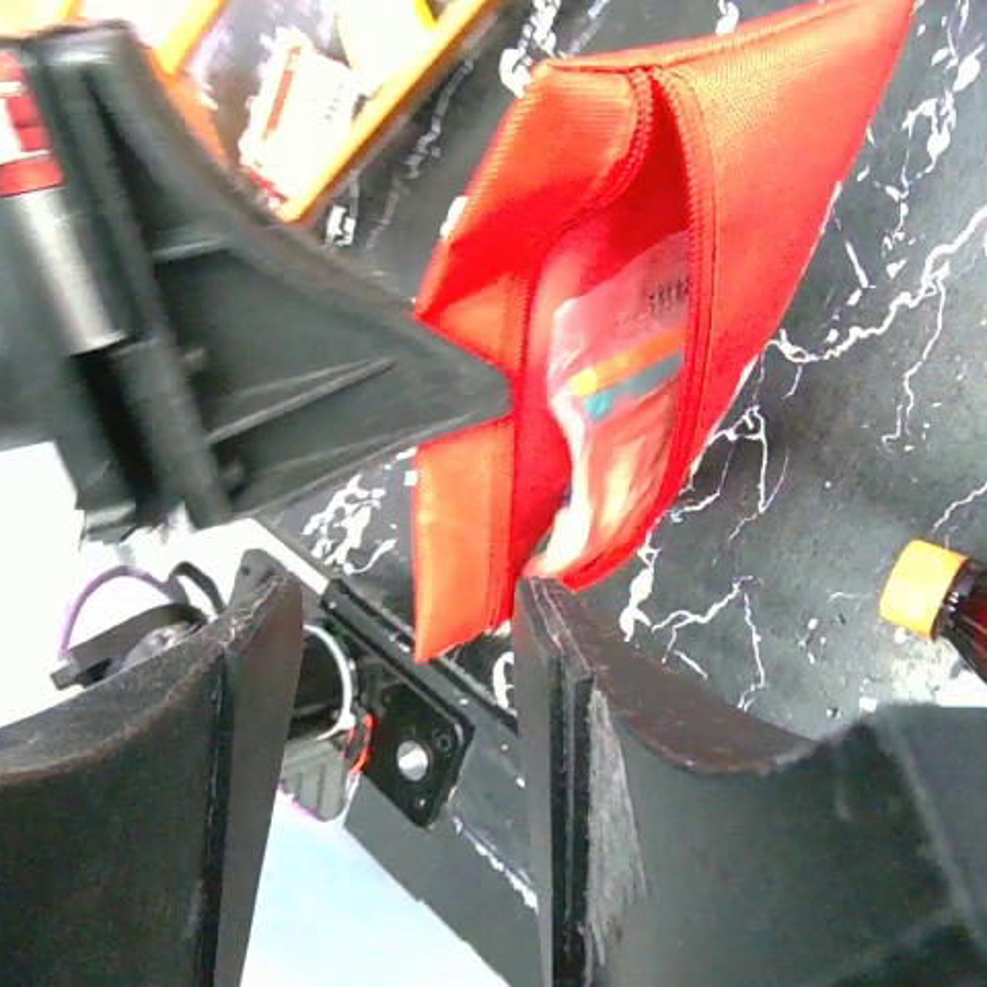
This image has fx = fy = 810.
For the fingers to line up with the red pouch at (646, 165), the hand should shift 5 cm to the right.
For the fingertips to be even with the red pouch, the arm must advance 8 cm.
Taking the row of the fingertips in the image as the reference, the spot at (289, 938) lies below it.
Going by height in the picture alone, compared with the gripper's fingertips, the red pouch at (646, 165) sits higher.
